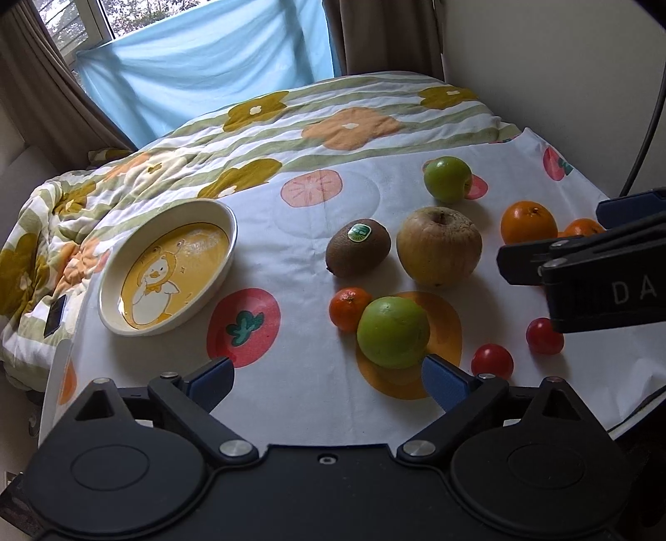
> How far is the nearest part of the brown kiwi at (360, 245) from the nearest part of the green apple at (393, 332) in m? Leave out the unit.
0.055
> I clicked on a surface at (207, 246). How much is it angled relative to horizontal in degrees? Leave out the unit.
2
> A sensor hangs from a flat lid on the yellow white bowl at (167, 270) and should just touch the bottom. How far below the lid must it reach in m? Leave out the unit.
0.029
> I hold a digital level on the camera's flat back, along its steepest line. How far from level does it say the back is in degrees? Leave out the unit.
40
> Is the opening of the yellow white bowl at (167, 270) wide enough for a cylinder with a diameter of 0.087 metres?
yes
